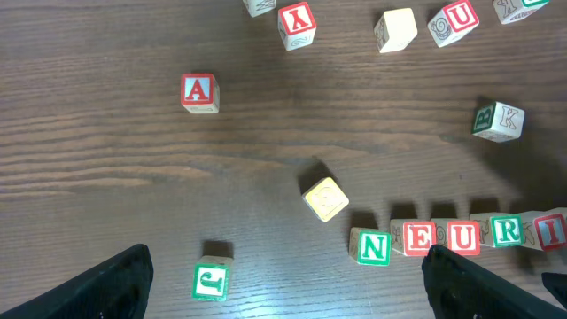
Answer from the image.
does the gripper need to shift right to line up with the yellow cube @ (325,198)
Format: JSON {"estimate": true}
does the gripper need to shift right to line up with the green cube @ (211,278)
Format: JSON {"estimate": false}
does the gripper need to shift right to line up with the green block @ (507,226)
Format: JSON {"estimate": true}
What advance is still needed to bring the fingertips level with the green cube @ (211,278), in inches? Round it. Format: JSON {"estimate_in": 4}
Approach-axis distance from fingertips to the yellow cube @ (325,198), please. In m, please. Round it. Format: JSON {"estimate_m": 0.15}
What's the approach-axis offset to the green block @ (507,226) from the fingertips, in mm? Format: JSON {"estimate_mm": 136}
